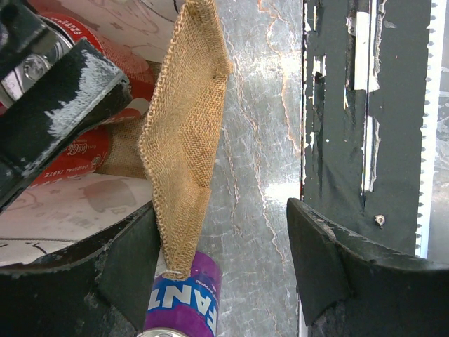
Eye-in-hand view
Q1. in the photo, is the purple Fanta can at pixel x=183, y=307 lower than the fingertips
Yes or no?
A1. Yes.

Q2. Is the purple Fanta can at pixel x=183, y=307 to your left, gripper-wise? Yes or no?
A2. yes

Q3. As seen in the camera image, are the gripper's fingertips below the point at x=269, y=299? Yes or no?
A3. No.

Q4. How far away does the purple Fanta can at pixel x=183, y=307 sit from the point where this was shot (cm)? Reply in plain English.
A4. The purple Fanta can at pixel x=183, y=307 has a depth from the camera of 18.7 centimetres.

